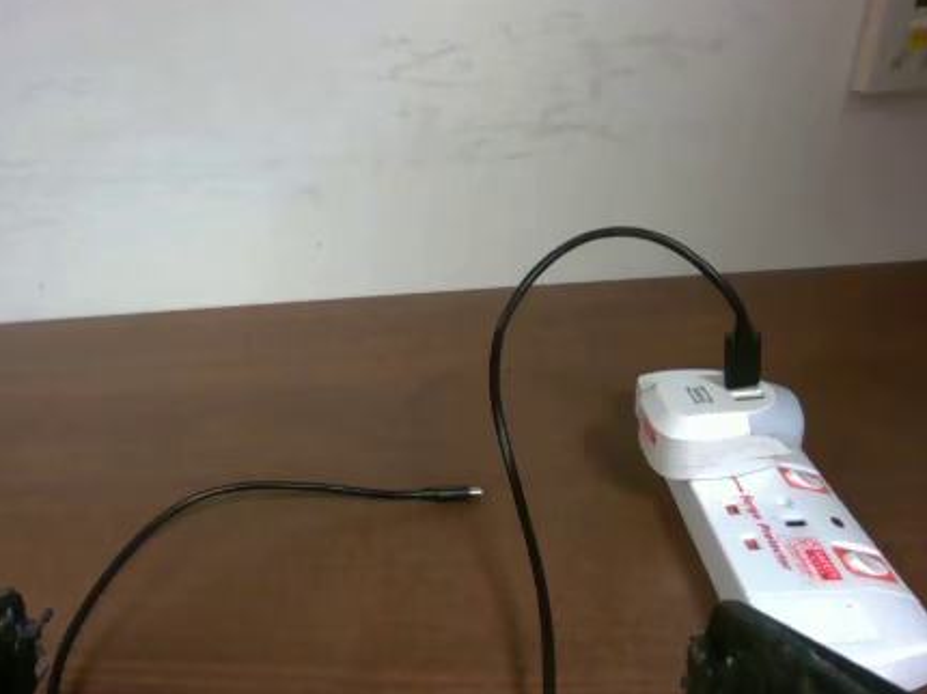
If someone wants to set a spoon beside the power strip on the same side as the gripper, which side, left or right, in the camera's view should they use?

left

Suppose the image is cut down the middle and the two halves trade places. Would the power strip then sit in the left-hand half?

yes

